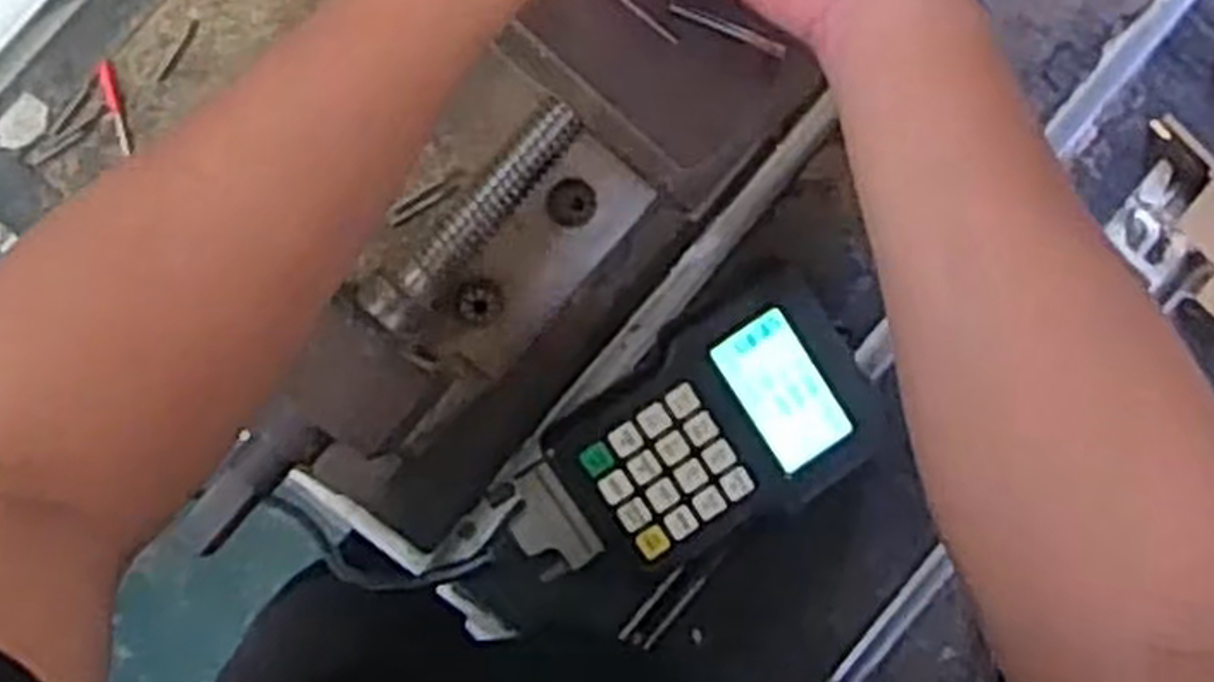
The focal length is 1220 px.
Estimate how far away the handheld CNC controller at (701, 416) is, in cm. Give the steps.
Endpoints: (581, 513), (851, 353)
Actual span ≈ 15.3 cm
Span in the image = √((851 - 581)² + (513 - 353)²) = 314 px
Depth = focal length × actual span / span in the image = 1220 × 15.3 / 314 = 59.4 cm
